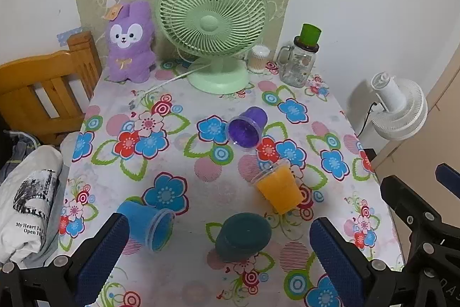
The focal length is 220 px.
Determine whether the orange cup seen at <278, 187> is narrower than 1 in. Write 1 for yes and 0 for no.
0
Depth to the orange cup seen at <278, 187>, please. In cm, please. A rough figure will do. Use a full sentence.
Relative to the camera, the orange cup seen at <278, 187> sits at a depth of 35 cm.
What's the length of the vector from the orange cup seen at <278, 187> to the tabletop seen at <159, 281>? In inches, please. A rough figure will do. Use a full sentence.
The orange cup seen at <278, 187> and the tabletop seen at <159, 281> sit about 10 in from each other.
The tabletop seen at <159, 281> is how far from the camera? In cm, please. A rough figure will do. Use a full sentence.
The tabletop seen at <159, 281> is at a depth of 30 cm.
